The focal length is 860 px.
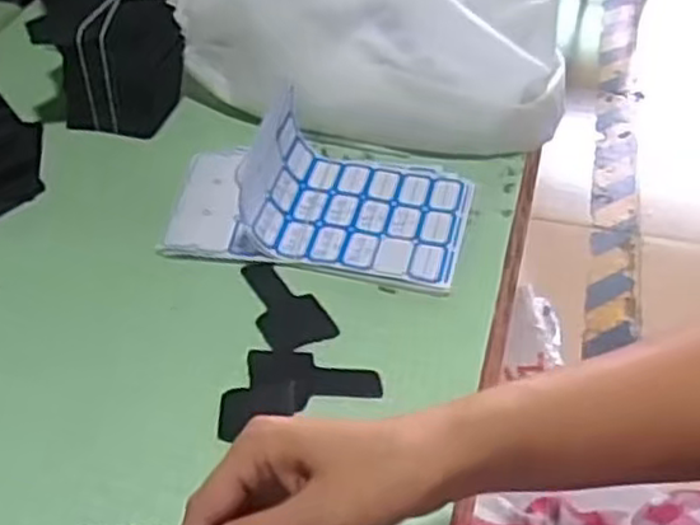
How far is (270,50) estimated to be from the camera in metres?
0.704

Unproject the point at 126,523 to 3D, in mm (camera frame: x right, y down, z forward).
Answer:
(-123, 144, 477)

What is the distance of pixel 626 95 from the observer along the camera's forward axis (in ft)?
6.893

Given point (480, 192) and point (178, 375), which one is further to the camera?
point (480, 192)

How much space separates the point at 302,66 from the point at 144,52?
0.125m

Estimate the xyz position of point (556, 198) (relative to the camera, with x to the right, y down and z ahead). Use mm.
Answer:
(432, -134, 1774)

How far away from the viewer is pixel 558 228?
1.698 metres

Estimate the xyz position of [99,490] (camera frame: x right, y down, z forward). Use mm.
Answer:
(-142, 129, 493)

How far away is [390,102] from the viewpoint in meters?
0.701

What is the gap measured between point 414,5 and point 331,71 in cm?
8.6

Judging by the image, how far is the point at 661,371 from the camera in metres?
0.396

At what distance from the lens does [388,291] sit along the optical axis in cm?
59.8

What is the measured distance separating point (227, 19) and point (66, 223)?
0.701 feet

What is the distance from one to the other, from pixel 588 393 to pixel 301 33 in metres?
0.415

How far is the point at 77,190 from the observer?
676mm

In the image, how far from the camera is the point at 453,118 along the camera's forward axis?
695mm

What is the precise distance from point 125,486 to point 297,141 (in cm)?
30.8

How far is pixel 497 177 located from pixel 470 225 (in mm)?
68

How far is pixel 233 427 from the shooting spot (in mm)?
522
